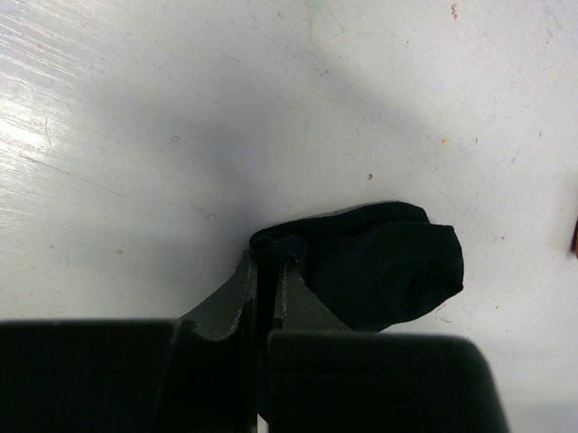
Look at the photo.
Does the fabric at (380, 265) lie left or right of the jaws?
right

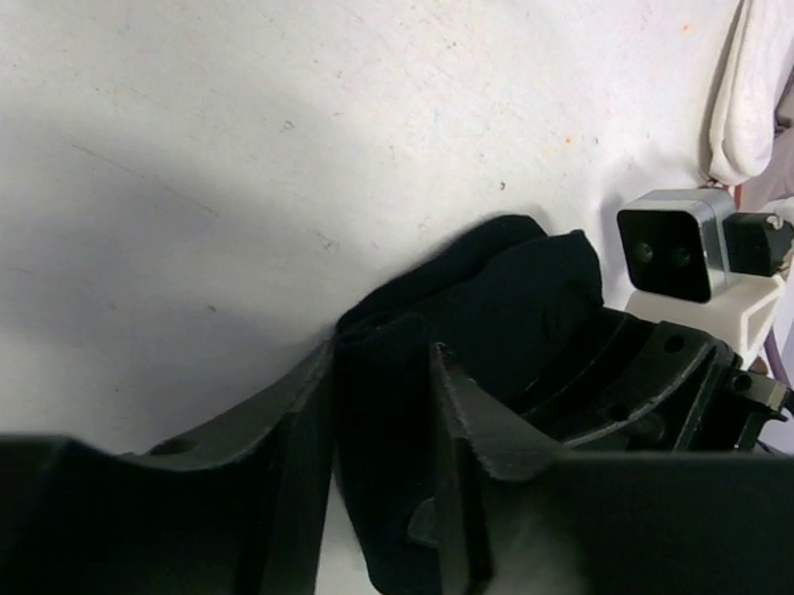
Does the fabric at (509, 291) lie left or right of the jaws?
right

